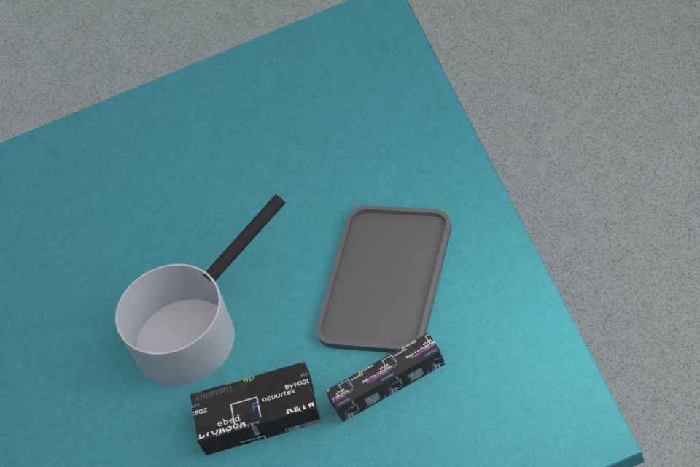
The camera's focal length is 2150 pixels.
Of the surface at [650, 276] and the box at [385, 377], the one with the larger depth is the surface at [650, 276].
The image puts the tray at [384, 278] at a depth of 3.4 m.
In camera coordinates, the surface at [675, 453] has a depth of 3.9 m.
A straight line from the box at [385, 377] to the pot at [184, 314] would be 0.4 m long.
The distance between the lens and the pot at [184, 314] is 3.4 m.
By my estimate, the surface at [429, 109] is 3.6 m from the camera.
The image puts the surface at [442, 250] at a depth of 3.4 m.
